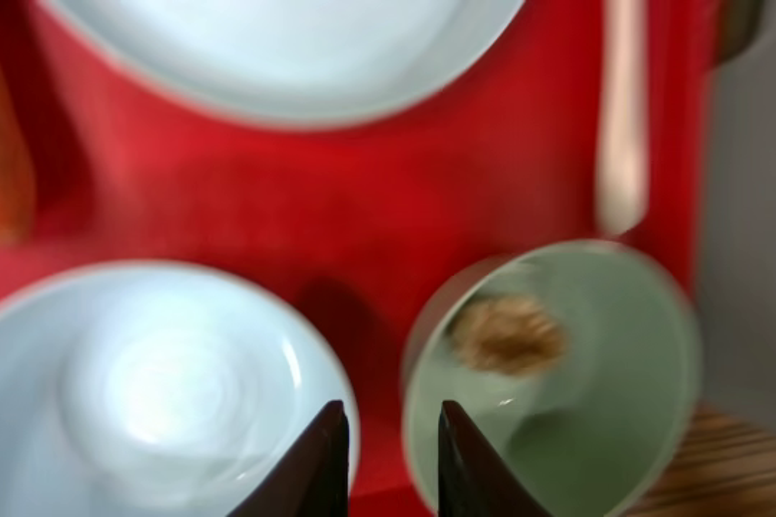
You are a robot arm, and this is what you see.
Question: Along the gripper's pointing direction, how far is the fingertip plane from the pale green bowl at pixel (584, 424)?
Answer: 89 millimetres.

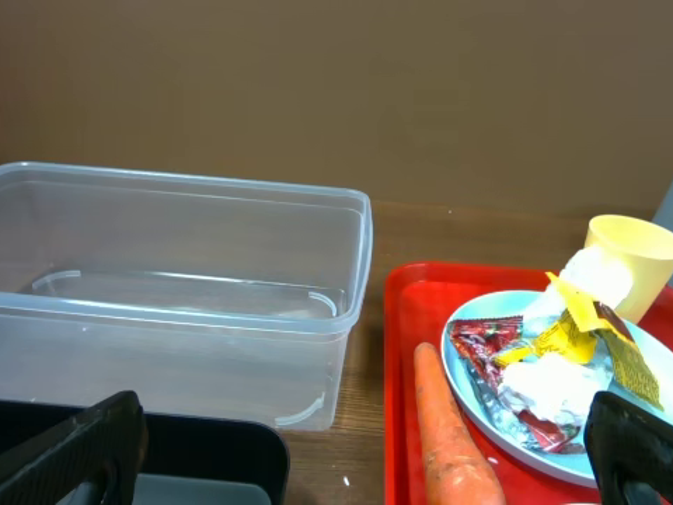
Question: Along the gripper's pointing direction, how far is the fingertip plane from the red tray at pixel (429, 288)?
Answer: 310 millimetres.

